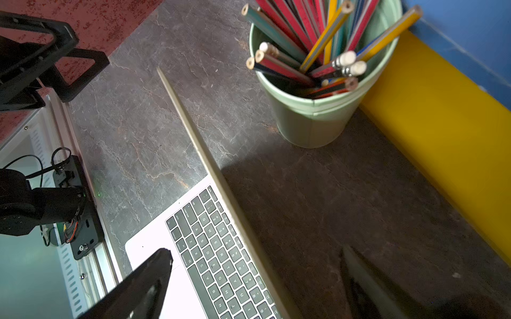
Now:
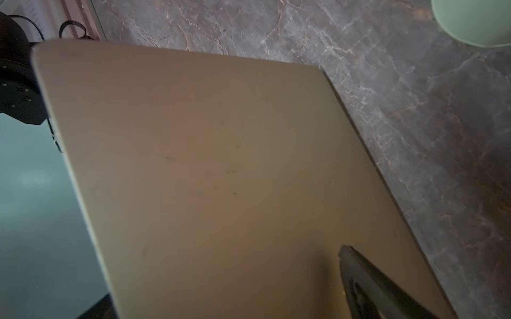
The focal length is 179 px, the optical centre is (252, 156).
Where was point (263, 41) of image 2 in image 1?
[184, 151]
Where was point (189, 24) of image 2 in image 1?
[139, 142]
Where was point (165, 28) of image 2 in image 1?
[124, 145]
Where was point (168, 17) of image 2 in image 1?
[125, 138]
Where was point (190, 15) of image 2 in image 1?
[139, 136]
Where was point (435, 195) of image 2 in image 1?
[299, 252]
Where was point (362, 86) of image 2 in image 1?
[245, 177]
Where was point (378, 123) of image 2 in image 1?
[257, 202]
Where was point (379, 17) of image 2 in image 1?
[250, 133]
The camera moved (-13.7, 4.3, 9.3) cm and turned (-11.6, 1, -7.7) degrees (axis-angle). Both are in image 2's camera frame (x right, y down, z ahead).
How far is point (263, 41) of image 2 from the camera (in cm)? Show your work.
Same point in image 1: (184, 151)
Lens distortion: small, but non-square pixels can throw off triangulation
Depth ≈ 22.3 cm
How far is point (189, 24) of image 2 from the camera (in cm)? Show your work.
Same point in image 1: (139, 142)
Lens distortion: small, but non-square pixels can throw off triangulation
Depth ≈ 24.9 cm
